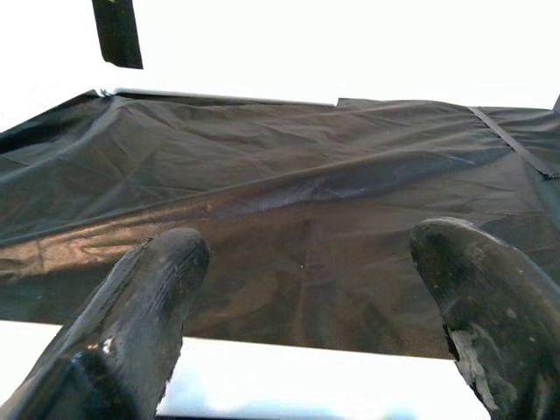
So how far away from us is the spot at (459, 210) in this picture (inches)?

Approx. 11.1 inches.

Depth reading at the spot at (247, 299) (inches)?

Approx. 7.9 inches.

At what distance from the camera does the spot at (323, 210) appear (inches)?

Approx. 11.4 inches.

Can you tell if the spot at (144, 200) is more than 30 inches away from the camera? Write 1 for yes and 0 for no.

0

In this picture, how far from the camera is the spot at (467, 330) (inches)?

Approx. 3.0 inches.

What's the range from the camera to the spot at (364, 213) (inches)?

Approx. 11.3 inches.

